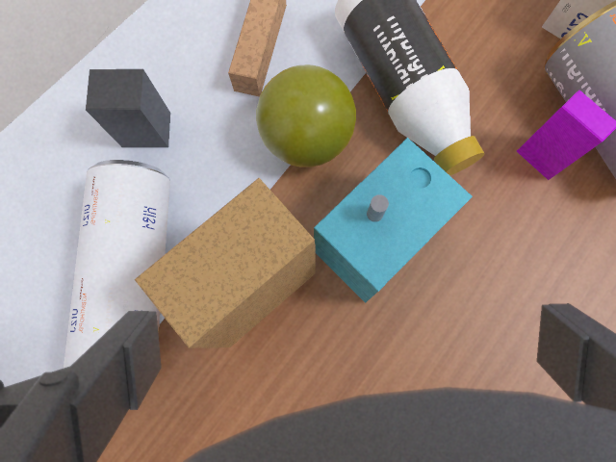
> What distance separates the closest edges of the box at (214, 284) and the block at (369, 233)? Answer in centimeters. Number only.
1
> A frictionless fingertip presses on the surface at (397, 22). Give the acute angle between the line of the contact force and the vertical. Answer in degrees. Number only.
5
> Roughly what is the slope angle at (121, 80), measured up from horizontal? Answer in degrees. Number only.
0
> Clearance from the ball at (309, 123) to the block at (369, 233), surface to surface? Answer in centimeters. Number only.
3
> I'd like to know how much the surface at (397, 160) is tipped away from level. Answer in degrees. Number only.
0
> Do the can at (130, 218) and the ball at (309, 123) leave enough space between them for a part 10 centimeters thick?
No
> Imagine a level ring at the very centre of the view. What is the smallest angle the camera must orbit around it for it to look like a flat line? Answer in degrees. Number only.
77
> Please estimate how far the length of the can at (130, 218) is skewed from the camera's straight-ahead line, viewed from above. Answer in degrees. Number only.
5
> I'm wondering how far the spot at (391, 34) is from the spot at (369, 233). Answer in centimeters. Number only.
14
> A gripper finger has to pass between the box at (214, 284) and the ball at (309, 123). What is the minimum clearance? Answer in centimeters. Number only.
4
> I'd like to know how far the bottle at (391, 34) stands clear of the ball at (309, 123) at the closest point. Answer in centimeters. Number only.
2
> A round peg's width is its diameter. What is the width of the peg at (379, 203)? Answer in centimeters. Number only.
1
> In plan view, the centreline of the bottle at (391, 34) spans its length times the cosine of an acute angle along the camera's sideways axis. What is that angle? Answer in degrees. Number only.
65
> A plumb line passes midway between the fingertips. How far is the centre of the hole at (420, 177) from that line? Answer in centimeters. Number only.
10
